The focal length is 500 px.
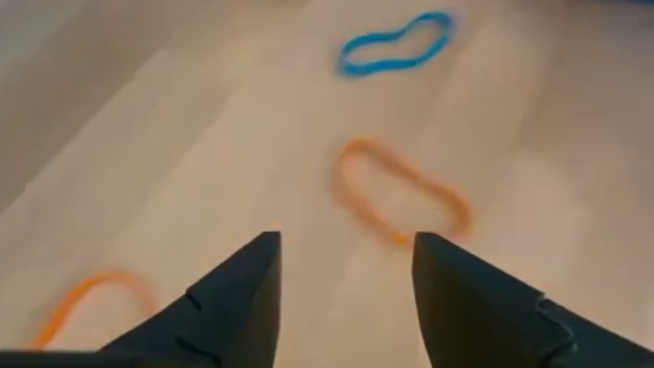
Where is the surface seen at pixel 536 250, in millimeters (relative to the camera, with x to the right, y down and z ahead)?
(103, 33, 251)

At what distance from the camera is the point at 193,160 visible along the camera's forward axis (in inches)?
9.20

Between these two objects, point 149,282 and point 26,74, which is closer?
point 149,282

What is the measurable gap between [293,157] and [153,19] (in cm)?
10.9

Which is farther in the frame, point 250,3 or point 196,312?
point 250,3

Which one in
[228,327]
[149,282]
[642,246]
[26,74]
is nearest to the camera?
[228,327]

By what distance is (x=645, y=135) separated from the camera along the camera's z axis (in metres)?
0.295

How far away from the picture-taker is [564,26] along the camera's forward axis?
0.318 meters

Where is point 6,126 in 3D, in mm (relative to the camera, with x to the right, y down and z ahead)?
(-150, -27, 222)

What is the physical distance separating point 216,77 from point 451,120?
5.02 inches

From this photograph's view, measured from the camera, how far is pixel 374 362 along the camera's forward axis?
21.4cm

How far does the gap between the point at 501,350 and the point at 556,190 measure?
8.66 inches

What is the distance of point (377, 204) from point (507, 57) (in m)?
0.131

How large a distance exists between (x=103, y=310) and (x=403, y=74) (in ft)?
0.633

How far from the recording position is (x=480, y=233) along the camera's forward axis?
0.815 ft

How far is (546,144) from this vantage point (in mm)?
278

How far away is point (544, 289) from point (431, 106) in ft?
0.354

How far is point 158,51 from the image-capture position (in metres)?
0.254

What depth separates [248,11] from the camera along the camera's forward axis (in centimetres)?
27.5

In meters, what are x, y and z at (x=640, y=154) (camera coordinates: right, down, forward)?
(0.178, -0.017, 0.289)

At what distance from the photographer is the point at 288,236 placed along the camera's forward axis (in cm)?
22.8

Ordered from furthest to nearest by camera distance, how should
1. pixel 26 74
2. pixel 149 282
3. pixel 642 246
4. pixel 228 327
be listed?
pixel 642 246 > pixel 26 74 > pixel 149 282 > pixel 228 327

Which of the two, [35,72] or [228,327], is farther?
[35,72]
